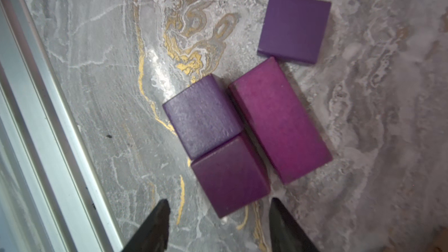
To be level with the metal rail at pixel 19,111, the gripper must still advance 2.5 inches.
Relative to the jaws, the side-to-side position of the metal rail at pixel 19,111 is 6.1 inches left.
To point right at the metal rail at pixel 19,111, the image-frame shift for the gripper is up.
